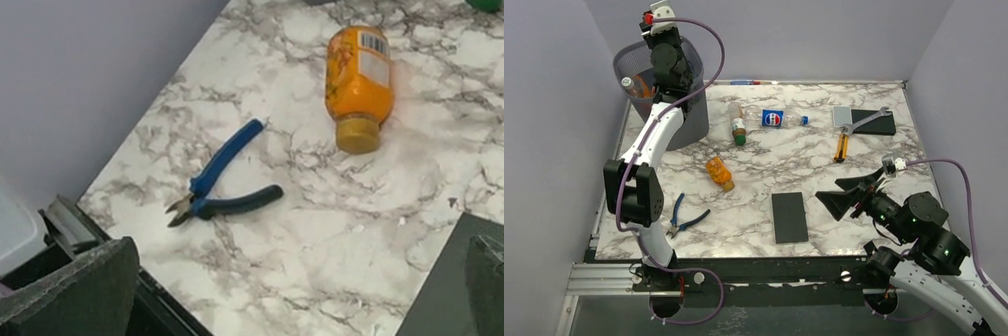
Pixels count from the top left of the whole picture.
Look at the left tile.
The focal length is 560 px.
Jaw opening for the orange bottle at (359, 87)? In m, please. roughly 0.066 meters
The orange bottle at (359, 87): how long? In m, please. roughly 0.122 meters
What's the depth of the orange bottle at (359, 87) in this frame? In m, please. roughly 0.511 meters
